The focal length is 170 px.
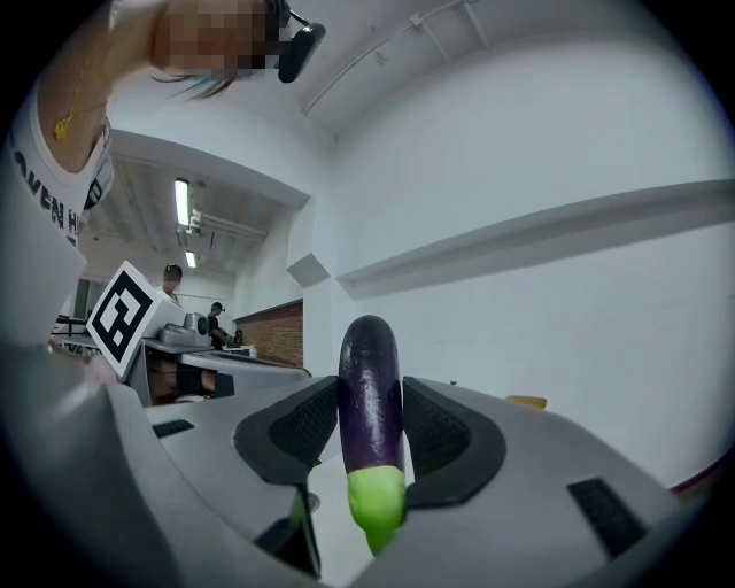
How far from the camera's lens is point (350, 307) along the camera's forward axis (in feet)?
4.200

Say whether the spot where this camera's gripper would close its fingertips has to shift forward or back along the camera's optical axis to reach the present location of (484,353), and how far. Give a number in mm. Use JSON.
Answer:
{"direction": "forward", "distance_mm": 581}

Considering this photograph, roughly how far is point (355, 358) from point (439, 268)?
890mm

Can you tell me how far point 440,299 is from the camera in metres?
0.870

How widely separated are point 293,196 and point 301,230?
1.035ft

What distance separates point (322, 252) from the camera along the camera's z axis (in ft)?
3.938

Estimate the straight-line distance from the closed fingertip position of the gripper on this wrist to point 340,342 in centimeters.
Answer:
110.5

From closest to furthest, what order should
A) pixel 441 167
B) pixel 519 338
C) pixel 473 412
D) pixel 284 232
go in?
pixel 473 412
pixel 519 338
pixel 441 167
pixel 284 232

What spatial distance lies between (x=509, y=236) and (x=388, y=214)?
0.657 m

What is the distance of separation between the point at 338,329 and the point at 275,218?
2902 mm

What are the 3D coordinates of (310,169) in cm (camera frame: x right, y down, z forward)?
(-54.3, -113.8, 135.3)

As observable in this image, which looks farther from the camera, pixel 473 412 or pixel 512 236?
pixel 512 236

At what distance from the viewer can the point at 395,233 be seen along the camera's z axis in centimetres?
92.4

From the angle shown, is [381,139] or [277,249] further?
[277,249]

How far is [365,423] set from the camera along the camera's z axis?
0.303 feet

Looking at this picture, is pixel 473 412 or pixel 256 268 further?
pixel 256 268

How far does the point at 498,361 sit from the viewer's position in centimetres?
63.7

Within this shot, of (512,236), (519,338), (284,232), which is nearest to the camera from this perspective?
(519,338)

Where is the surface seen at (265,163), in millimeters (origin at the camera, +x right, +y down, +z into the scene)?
(-805, -1003, 1039)

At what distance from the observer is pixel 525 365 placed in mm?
557

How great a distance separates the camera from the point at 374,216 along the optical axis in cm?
104.9

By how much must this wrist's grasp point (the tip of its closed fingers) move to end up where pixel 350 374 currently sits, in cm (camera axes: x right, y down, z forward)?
(-0.5, 0.1, 0.1)

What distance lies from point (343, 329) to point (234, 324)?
6.323 m

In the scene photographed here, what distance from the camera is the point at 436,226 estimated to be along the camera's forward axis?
0.765m

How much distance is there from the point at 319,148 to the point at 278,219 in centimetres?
167.8

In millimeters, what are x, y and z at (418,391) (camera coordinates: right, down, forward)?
(27, 55, 87)

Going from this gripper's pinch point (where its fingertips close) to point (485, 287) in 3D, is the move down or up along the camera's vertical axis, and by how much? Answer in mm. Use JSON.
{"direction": "up", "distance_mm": 77}
